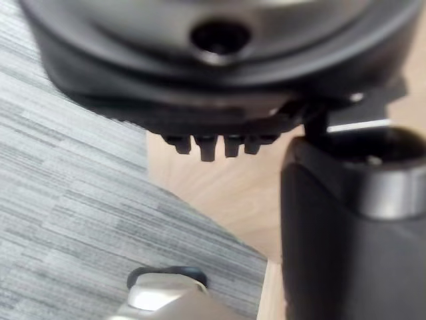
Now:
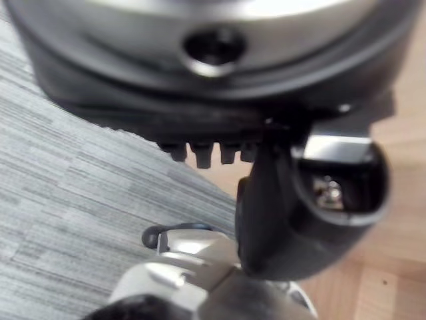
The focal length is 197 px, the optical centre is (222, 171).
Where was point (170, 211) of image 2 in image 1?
[159, 249]
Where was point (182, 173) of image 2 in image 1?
[172, 207]
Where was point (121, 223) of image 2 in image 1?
[105, 265]
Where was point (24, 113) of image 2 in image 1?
[17, 155]
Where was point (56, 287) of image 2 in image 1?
out of view
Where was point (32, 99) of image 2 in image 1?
[25, 141]
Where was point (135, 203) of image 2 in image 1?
[122, 241]
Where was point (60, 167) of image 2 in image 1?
[46, 206]
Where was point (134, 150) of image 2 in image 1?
[123, 186]
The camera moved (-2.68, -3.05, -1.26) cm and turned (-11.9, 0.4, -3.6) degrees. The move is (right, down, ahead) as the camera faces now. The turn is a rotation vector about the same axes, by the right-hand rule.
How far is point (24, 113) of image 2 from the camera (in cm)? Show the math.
In image 1: (17, 155)
Lens distortion: small
Without the rotation = (17, 155) rotated by (11.9, -0.4, 3.6) degrees = (7, 98)
Disparity in x = 7 − 24 = -17 px
Pixels from centre = 7 − 222 = -215 px
Depth = (focal length × move right − pixels from centre × move ahead) ÷ disparity = (197 × (-2.68) − (-215) × (-1.26)) ÷ (-17) = (-527.96 − 270.9) ÷ (-17) = -798.86 ÷ (-17) = 47.0 cm
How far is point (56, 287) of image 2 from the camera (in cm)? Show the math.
In image 1: out of view, so can't triangulate
Depth ≈ 44.5 cm
